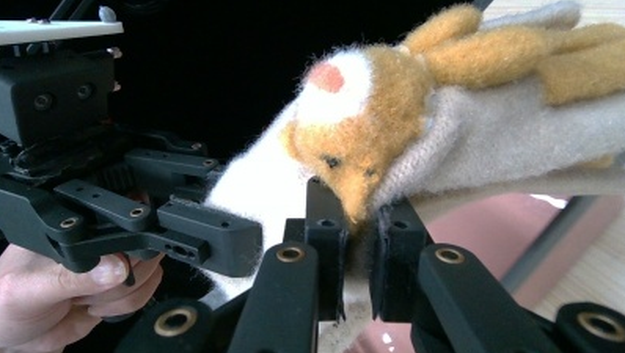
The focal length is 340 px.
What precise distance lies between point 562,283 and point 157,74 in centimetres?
80.0

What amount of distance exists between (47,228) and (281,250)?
0.337 feet

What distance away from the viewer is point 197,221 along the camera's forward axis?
0.122 metres

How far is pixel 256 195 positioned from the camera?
13.1 centimetres

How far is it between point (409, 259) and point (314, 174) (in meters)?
0.039

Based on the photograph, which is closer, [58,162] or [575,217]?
[58,162]

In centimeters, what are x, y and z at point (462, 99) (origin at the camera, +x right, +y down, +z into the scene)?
(4.1, -2.1, 9.3)

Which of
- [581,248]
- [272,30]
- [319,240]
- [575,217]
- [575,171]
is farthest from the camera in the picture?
[272,30]

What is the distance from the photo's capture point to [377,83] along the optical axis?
0.090 m

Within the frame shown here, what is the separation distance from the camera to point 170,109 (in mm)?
803

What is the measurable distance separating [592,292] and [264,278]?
254mm

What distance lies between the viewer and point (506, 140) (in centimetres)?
9.7

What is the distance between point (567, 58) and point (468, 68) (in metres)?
0.033

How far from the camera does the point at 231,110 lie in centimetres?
84.9

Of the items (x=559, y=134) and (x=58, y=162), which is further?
(x=58, y=162)

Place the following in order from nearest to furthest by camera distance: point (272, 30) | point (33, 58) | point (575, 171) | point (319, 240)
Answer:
point (319, 240), point (575, 171), point (33, 58), point (272, 30)

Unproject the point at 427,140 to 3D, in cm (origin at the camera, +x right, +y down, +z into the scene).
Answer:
(3.1, -1.0, 9.3)

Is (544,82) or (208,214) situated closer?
(544,82)

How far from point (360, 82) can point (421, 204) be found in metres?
0.042

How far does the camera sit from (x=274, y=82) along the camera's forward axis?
84.8cm

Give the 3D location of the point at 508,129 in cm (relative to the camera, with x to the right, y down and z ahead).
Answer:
(5.6, -1.3, 9.7)

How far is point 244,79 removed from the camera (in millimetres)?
820

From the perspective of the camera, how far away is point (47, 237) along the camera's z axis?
0.128 meters
